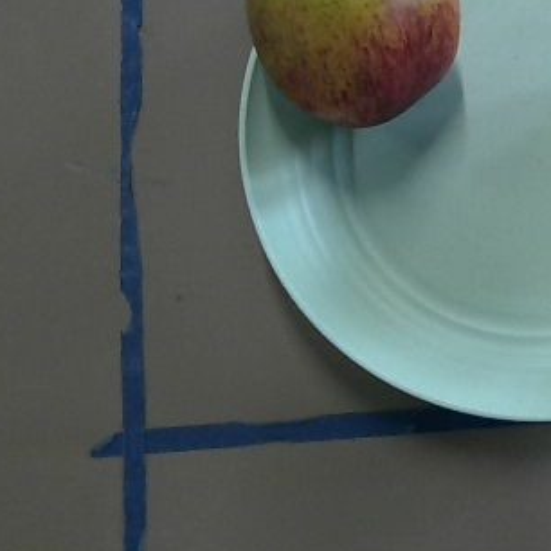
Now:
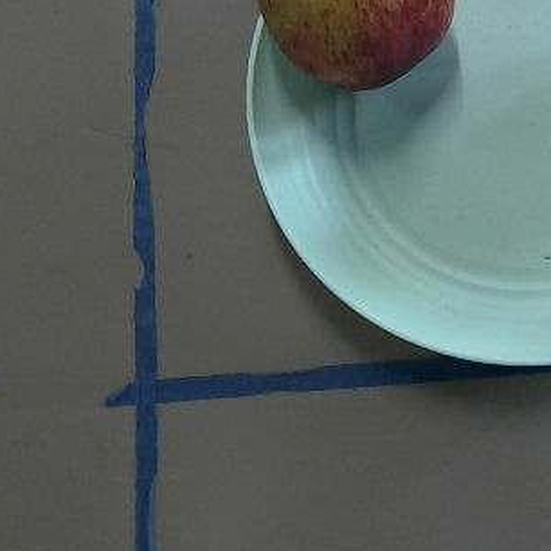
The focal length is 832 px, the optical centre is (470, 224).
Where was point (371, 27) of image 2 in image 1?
[372, 66]
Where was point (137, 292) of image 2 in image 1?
[124, 336]
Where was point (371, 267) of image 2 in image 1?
[371, 313]
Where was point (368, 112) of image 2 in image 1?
[367, 147]
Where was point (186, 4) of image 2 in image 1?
[175, 31]
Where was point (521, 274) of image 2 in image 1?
[528, 320]
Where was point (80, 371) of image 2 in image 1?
[64, 420]
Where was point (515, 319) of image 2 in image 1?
[523, 369]
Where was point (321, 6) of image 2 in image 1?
[319, 44]
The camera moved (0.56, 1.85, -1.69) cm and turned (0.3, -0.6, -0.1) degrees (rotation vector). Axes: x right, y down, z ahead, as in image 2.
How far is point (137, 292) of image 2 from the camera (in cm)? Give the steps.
Match in image 1: (124, 336)
Lens distortion: small
Without the rotation = (124, 336) rotated by (-0.3, 0.6, 0.1) degrees = (134, 339)
Disparity in y = 339 - 292 = 47 px
Pixels from centre = 339 - 224 = 115 px
Depth = (focal length * move down - pixels from centre * move ahead) / disparity = (832 * 1.85 - 115 * (-1.69)) / 47 = (1539.2 - (-194.35)) / 47 = 1733.55 / 47 = 36.9 cm
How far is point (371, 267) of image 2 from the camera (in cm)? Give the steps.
Match in image 1: (371, 313)
Lens distortion: small
Without the rotation = (371, 313) rotated by (-0.3, 0.6, 0.1) degrees = (380, 317)
Disparity in y = 317 - 267 = 50 px
Pixels from centre = 317 - 224 = 93 px
Depth = (focal length * move down - pixels from centre * move ahead) / disparity = (832 * 1.85 - 93 * (-1.69)) / 50 = (1539.2 - (-157.17)) / 50 = 1696.37 / 50 = 33.9 cm
